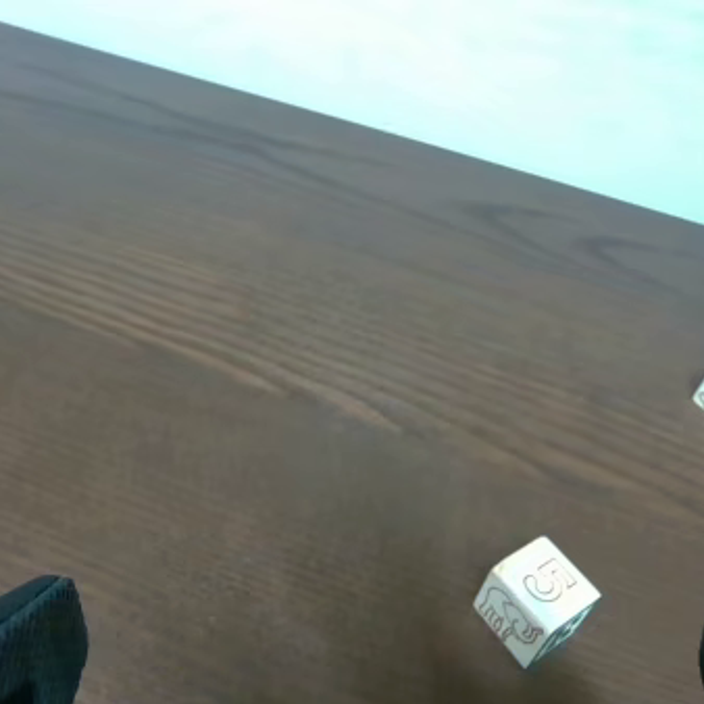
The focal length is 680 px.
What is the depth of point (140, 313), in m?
0.353
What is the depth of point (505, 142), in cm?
60.1
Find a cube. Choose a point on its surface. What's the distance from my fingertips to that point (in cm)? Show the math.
Where the fingertips would meet: pixel (381, 615), depth: about 9.5 cm
Cube: pixel (538, 596), depth: about 23.8 cm
Ahead = object depth - fingertip depth = 23.8 - 9.5 = 14.3 cm
Right of the fingertips: about 5.4 cm
Down from the fingertips: about 4.4 cm
Distance = sqrt(ahead^2 + right^2 + down^2) = sqrt(14.3^2 + 5.4^2 + 4.4^2) = 15.9 cm
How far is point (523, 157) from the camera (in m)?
0.604
